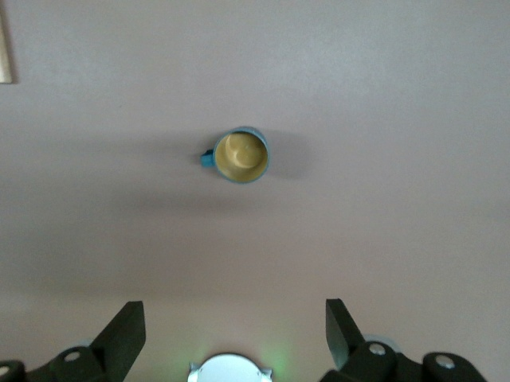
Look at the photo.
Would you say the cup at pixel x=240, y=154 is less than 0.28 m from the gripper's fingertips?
No
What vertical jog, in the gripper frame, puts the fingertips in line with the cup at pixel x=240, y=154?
Up 0.081 m
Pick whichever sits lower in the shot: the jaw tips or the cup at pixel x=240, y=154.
The jaw tips
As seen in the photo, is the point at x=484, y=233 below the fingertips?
No
